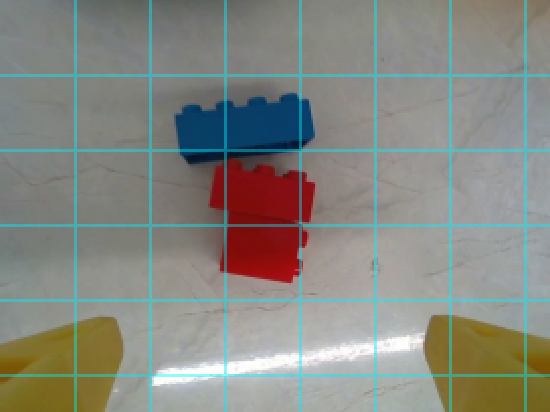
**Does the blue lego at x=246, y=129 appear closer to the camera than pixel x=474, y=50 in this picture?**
yes

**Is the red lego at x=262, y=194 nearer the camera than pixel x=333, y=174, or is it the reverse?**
the red lego at x=262, y=194

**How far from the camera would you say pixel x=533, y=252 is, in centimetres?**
20.9 centimetres

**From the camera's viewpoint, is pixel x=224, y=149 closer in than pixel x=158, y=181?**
yes

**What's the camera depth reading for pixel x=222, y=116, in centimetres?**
15.5 centimetres

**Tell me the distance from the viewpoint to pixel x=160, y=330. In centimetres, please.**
18.0 centimetres

